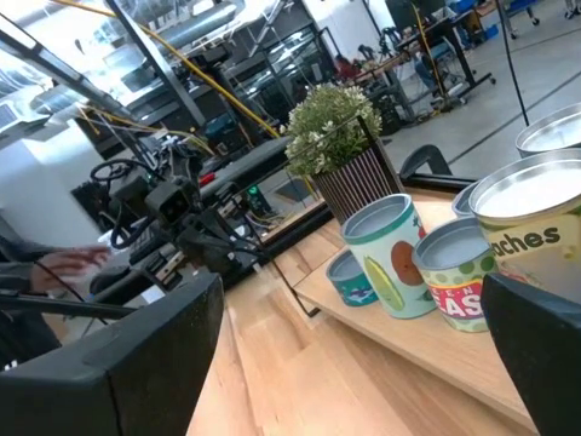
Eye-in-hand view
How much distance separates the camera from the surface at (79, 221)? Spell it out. one hundred sixty-five inches
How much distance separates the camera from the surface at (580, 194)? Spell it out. seven inches
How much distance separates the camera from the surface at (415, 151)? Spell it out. twenty-eight inches
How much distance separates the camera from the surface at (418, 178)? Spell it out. twenty-seven inches
